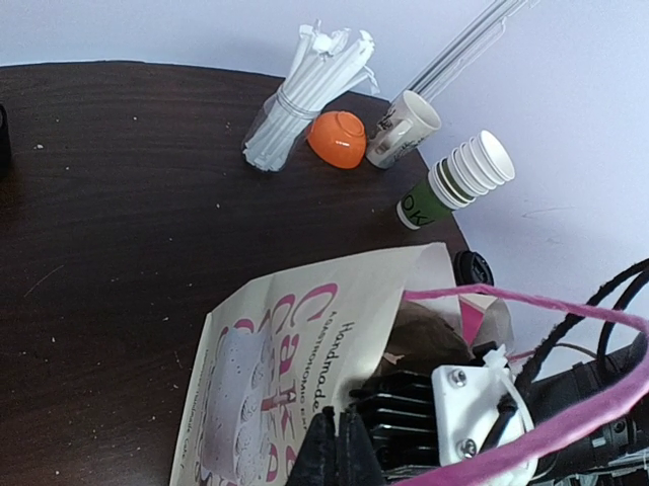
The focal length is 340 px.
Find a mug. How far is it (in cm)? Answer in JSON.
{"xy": [411, 118], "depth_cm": 52.9}
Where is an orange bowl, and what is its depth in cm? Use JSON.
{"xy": [337, 136], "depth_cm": 54.0}
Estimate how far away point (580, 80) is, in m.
0.497
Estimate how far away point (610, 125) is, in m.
0.470
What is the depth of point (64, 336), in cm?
24.9
